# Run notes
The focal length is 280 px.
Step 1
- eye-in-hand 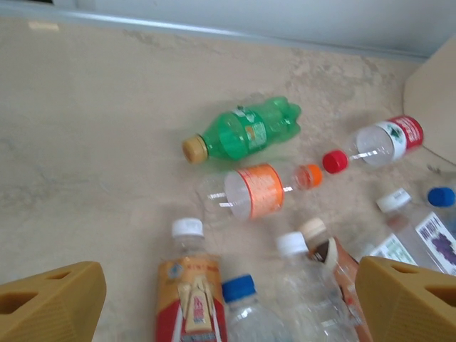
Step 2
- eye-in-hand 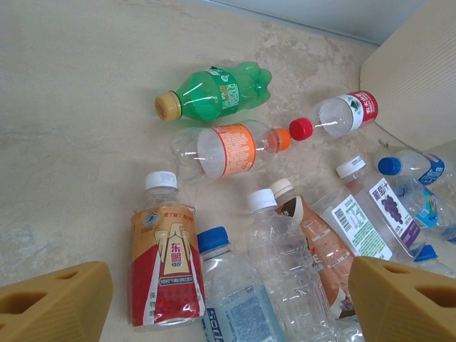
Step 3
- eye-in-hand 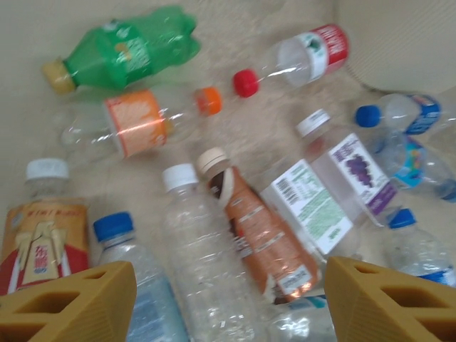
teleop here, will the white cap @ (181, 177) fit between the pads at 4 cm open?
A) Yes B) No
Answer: A)
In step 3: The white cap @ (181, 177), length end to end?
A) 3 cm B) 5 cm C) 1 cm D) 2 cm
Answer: A)
